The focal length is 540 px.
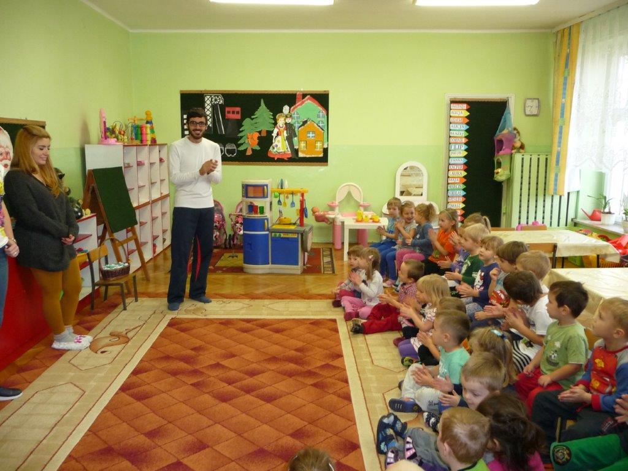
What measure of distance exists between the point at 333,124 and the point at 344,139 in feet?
0.84

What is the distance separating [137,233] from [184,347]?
283cm

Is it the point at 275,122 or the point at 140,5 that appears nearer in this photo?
the point at 140,5

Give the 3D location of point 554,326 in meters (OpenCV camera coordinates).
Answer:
(1.18, 0.45, 2.63)

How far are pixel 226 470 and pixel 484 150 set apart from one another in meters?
6.08

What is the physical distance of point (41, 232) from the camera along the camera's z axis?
3574mm

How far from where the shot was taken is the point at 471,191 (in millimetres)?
7465

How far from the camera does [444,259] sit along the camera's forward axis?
4.70 metres

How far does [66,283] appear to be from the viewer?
386 centimetres

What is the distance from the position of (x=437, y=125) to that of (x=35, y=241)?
541cm

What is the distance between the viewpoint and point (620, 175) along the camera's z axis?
6.34m

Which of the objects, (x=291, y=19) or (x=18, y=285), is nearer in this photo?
(x=18, y=285)

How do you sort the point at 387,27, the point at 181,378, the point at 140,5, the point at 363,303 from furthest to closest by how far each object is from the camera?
the point at 387,27, the point at 140,5, the point at 363,303, the point at 181,378

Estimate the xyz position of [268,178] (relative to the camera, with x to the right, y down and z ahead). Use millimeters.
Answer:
(-612, -770, 7281)

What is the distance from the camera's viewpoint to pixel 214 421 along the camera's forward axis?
285 centimetres

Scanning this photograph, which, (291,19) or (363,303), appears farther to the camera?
(291,19)

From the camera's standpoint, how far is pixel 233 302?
16.0ft

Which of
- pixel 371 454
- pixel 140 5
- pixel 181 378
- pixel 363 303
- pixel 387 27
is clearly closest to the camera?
pixel 371 454

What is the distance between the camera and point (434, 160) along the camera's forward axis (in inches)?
292

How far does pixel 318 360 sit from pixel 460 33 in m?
5.28

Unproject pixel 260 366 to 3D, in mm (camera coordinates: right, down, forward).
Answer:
(-354, 864, 3539)

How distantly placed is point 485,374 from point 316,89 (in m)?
5.61

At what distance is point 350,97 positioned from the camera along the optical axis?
7281 millimetres
